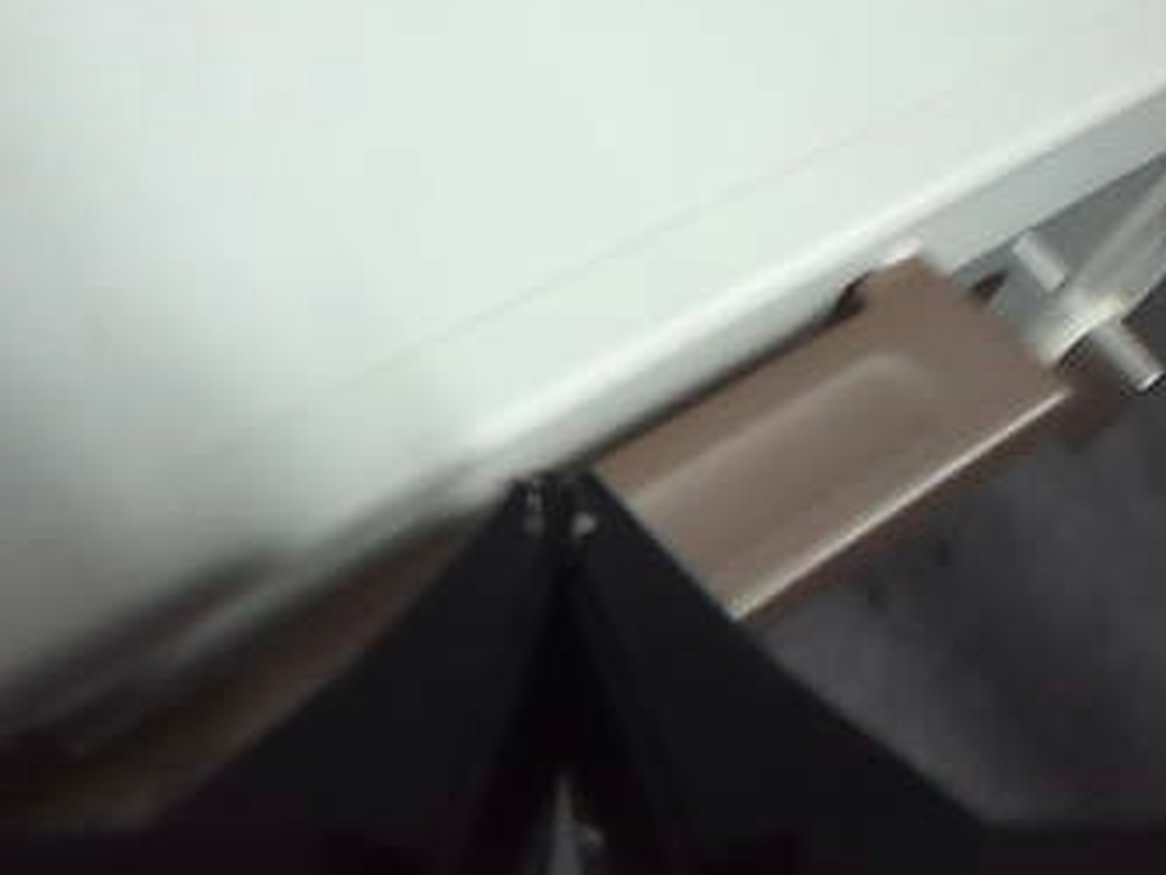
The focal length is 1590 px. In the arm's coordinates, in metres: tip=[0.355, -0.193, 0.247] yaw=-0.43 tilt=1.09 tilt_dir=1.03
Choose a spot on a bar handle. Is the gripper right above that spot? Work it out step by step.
Bar handle: pixel (870, 414)
Spot straight below the gripper: (506, 731)
Offset right in the image ≈ 0.044 m
Offset up in the image ≈ 0.046 m
Image right, in the arm's axes = (cos(yaw), sin(yaw)) = (cos(-0.43), sin(-0.43)) = (0.909, -0.417)
Image up, in the arm's axes = (-sin(yaw), cos(yaw)) = (0.417, 0.909)
Move = offset right × image right + offset up × image up = 0.044 × (0.909, -0.417) + 0.046 × (0.417, 0.909) = (0.059, 0.023) m
Goal = tip + move = (0.355, -0.193) + (0.059, 0.023) = (0.414, -0.170) m
Distance to move = √(0.059² + 0.023²) = 0.063 m
Lined up (within 0.02 m)? 0.063 ≥ 0.02, so no
